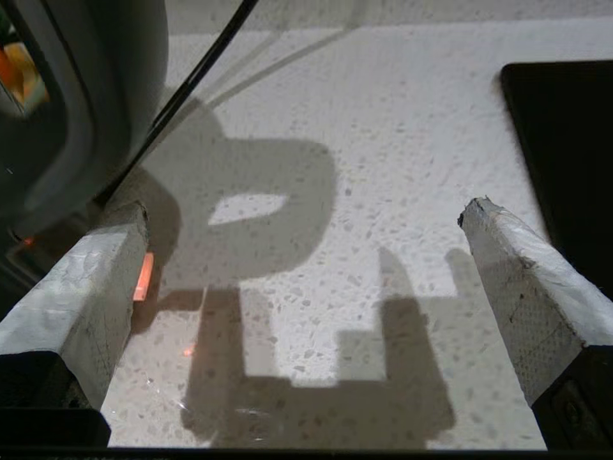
Question: In this picture, how far from the camera is the spot at 239,273?
Answer: 183mm

Question: Where along the depth axis is the spot at 186,418, counting from the camera?
Answer: 150mm

Question: quick q: the spot at 541,137 under 520mm from the cam?
Answer: yep

Question: how far is it the spot at 239,273 to the spot at 541,137
Answer: 164mm

